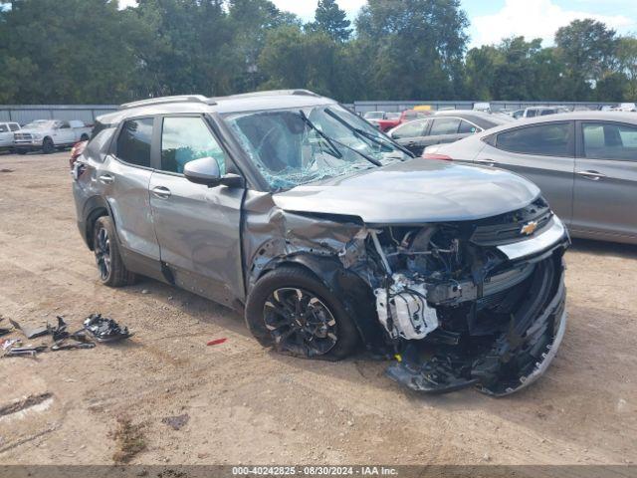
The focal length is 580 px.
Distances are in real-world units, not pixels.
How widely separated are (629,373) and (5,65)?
4420 cm

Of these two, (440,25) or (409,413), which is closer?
(409,413)

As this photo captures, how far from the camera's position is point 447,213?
349cm

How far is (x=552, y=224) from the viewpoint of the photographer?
4125 millimetres

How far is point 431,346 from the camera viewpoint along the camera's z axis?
12.6ft

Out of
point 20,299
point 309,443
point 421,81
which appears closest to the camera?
point 309,443

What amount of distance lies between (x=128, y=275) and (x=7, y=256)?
2636 millimetres

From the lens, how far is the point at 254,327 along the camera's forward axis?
4234mm

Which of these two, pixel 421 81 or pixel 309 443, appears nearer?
pixel 309 443

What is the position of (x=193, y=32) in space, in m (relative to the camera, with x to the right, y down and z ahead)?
(-12.51, -20.69, 57.91)

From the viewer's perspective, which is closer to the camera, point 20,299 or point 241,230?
point 241,230

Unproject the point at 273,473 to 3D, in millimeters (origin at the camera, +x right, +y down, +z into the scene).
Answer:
(-233, 1205, 2971)

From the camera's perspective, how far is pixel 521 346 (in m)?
3.49

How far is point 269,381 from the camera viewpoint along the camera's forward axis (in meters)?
3.91

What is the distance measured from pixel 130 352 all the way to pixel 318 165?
207cm

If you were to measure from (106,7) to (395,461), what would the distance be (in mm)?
49136

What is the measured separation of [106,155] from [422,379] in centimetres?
393

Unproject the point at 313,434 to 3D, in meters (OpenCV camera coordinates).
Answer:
(-0.03, 1.11, 3.29)

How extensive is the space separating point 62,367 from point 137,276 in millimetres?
1843

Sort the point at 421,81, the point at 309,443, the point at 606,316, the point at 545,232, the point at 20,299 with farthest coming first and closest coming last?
the point at 421,81
the point at 20,299
the point at 606,316
the point at 545,232
the point at 309,443

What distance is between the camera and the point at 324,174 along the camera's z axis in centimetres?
441

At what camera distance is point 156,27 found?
54094mm

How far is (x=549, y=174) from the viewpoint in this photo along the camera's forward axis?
6.66 m
